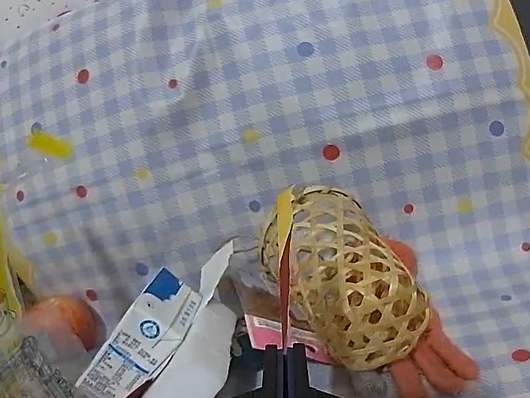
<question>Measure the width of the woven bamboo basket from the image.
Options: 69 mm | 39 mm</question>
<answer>69 mm</answer>
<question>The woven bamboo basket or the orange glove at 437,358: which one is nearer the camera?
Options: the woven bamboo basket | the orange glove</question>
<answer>the woven bamboo basket</answer>
